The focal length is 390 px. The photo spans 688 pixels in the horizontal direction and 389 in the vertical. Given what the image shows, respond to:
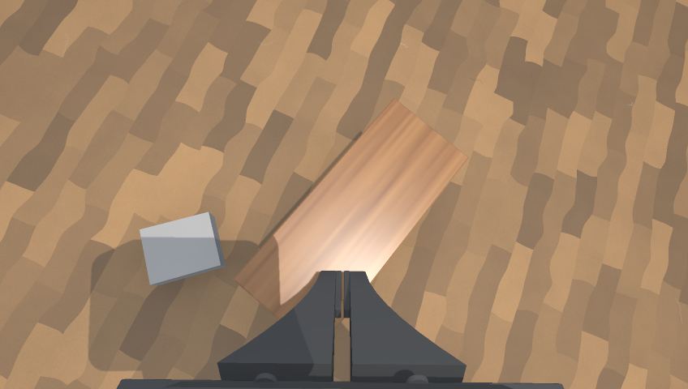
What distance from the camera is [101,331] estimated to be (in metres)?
0.180

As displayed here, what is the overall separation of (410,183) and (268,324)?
0.098 meters

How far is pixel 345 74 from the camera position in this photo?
0.224 meters

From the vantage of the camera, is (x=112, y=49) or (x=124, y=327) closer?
(x=124, y=327)

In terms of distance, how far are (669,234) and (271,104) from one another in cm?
23.9

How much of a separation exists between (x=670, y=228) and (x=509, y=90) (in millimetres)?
122

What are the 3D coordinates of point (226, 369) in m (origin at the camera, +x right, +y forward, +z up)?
(-0.028, 0.093, -0.042)

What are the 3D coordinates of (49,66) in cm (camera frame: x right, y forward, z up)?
(-15.6, 20.6, 6.8)

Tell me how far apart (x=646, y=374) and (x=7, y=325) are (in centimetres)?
31.4

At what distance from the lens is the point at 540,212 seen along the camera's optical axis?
21.8cm

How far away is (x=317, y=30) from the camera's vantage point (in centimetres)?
22.9

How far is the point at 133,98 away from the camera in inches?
8.15

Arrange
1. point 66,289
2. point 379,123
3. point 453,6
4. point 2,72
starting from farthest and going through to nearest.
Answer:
point 453,6 → point 2,72 → point 66,289 → point 379,123

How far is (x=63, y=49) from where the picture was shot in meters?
0.209

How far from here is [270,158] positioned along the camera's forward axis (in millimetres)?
208

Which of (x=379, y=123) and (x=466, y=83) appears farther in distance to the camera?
(x=466, y=83)

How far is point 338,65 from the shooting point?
0.225 m

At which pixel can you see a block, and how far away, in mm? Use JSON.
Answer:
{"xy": [355, 211], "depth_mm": 152}
